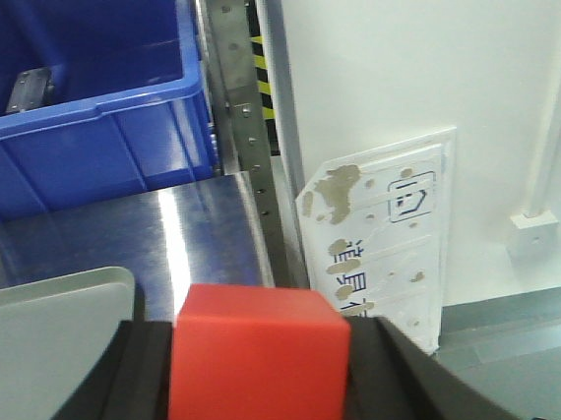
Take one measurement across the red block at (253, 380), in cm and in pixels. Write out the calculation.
Real size: about 3.2 cm
Edges: (171, 376), (345, 386)
Size in pixels = sqrt((345 - 171)^2 + (386 - 376)^2) = 174 px
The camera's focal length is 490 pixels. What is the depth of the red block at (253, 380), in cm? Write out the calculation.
Depth = focal length * real size / size in pixels = 490 * 3.2 / 174 = 9.0 cm
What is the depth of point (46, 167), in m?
0.58
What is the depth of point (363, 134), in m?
0.86
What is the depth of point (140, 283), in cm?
50.0
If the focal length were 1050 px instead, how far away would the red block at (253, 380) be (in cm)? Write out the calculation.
Depth = focal length * real size / size in pixels = 1050 * 3.2 / 174 = 19.3 cm
